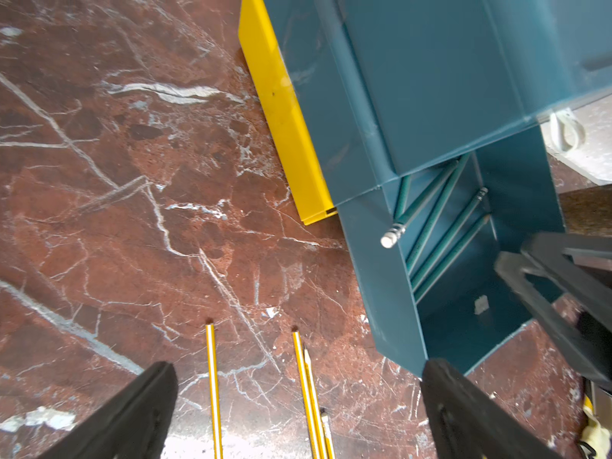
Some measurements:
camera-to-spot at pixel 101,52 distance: 234 mm.
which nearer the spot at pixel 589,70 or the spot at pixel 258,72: The spot at pixel 589,70.
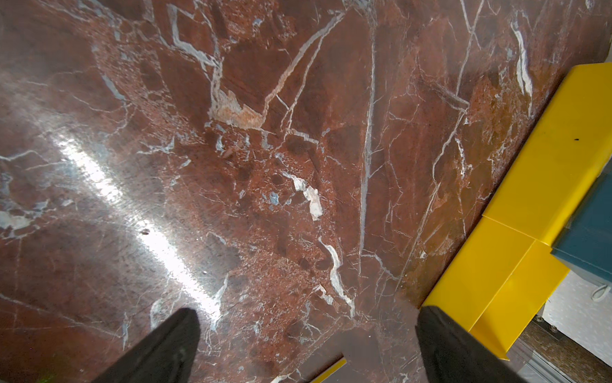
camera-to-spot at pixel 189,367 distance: 92 mm.
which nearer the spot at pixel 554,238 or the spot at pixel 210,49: The spot at pixel 210,49.
